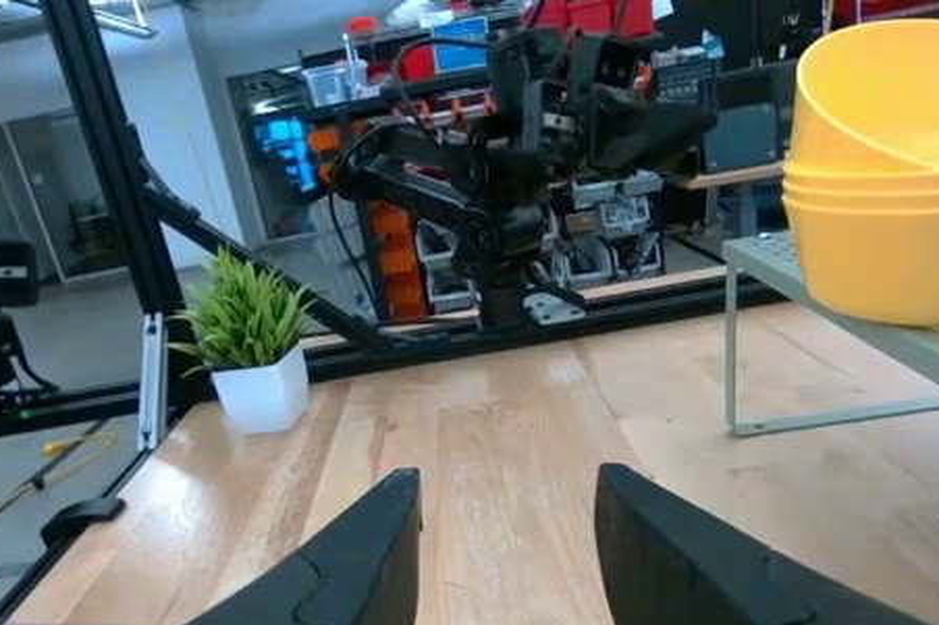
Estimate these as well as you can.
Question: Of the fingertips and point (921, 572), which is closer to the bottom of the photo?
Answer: Point (921, 572) is closer to the bottom edge than the fingertips.

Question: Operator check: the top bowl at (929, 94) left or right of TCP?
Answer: I'm going with right.

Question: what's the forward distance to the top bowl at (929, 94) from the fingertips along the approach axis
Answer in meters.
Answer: 0.206 meters or so.

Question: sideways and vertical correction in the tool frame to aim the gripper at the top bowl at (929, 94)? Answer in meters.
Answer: Move the gripper 0.194 meters right and 0.068 meters up.

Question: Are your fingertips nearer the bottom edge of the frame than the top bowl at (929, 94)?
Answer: Yes.

